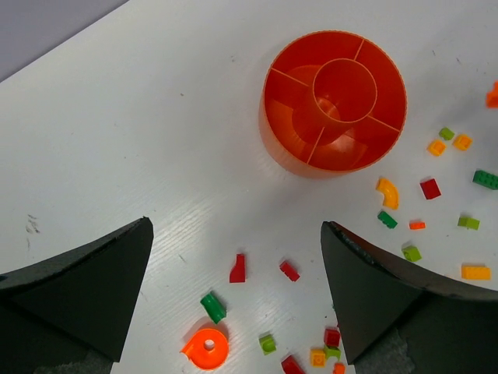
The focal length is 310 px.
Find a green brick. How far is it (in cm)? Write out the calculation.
Pixel: (212, 306)
Edges: (205, 295), (222, 318)
Span in pixels = √((222 - 205)² + (318 - 295)²) = 29 px
True span ≈ 3.3 cm
Depth = focal length × true span / span in pixels = 310 × 3.3 / 29 = 35.3 cm
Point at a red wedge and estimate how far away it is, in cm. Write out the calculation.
Pixel: (239, 269)
Edges: (237, 283), (240, 253)
Span in pixels = √((240 - 237)² + (283 - 253)²) = 30 px
True span ≈ 3.5 cm
Depth = focal length × true span / span in pixels = 310 × 3.5 / 30 = 36.2 cm
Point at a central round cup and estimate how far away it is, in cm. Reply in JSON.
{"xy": [346, 86], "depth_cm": 32.2}
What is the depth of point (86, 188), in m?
0.376
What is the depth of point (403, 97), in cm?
31.2
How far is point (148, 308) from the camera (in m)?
0.369
